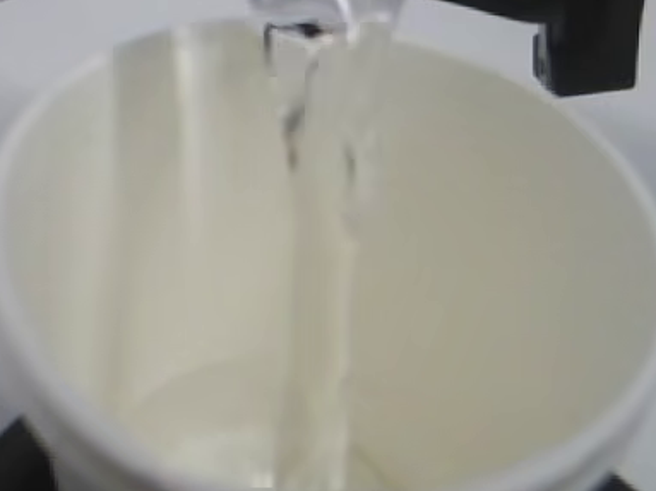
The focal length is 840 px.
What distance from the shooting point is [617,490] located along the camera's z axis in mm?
97

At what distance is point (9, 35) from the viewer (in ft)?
1.308

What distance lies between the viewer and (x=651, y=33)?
49.5 cm

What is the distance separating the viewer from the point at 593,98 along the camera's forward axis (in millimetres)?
409

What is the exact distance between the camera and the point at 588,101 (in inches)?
15.94

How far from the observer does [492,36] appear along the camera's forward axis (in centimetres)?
46.2
